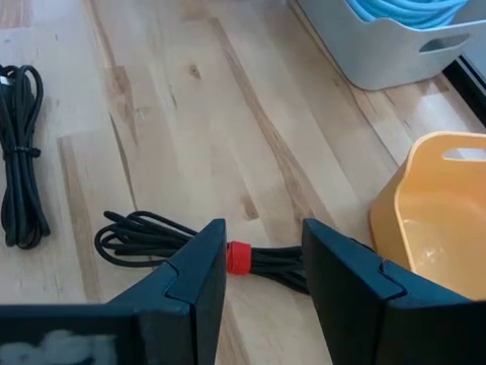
Moving 20 inches along the pointing direction, do the gripper's fingertips undershoot the translucent grey bin at (x=389, y=55)?
No
Would a person carrying the translucent grey bin at (x=389, y=55) over to the yellow plastic bin at (x=468, y=214) have to move it toward the right or the left side of the photo?
Right
In the displayed image, does the yellow plastic bin at (x=468, y=214) lie down or up relative to the translucent grey bin at (x=389, y=55)?
Down
Would advancing the gripper 3 inches along its pointing direction leave the fingertips short of the point level with the yellow plastic bin at (x=468, y=214)?
Yes
